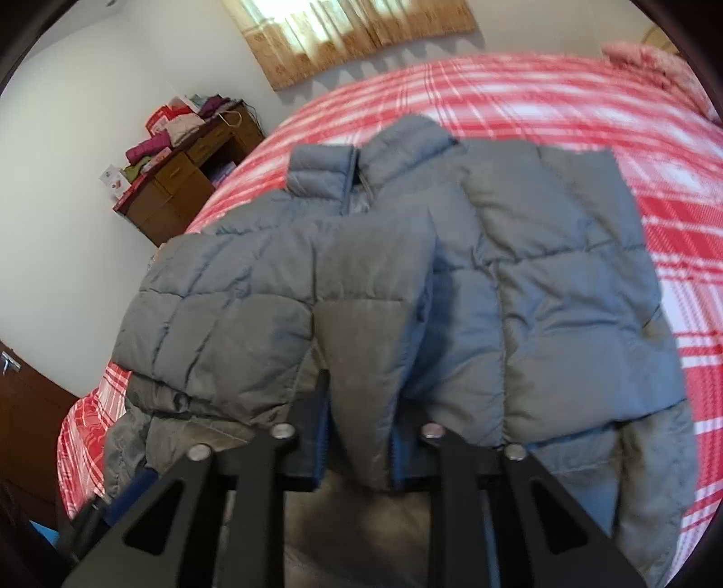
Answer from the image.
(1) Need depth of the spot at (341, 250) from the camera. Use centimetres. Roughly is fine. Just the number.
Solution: 13
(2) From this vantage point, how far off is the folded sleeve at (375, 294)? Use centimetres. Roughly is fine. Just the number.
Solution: 10
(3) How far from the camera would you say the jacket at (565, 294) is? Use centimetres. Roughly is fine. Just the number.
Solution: 9
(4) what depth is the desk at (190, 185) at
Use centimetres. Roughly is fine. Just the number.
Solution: 131
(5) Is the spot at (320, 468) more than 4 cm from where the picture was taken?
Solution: Yes
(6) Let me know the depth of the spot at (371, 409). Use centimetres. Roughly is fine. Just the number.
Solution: 9
